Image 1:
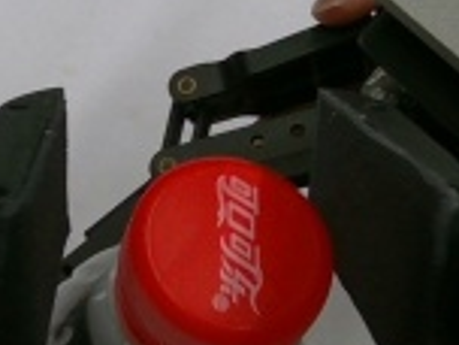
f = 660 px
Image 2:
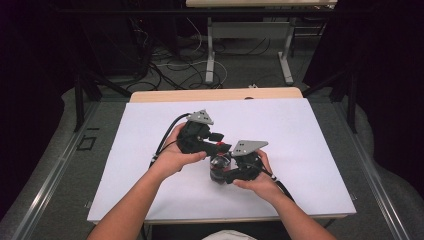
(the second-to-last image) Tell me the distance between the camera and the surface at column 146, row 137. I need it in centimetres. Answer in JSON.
{"estimate_cm": 33.0}
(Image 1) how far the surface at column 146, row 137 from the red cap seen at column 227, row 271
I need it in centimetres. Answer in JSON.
{"estimate_cm": 24.6}
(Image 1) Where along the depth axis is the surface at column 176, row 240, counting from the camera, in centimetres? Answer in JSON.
{"estimate_cm": 9.0}
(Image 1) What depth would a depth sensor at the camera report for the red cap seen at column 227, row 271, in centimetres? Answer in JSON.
{"estimate_cm": 9.0}
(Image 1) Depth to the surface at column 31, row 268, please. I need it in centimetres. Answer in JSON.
{"estimate_cm": 8.2}
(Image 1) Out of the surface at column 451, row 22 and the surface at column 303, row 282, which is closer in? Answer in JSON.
{"estimate": "surface at column 303, row 282"}
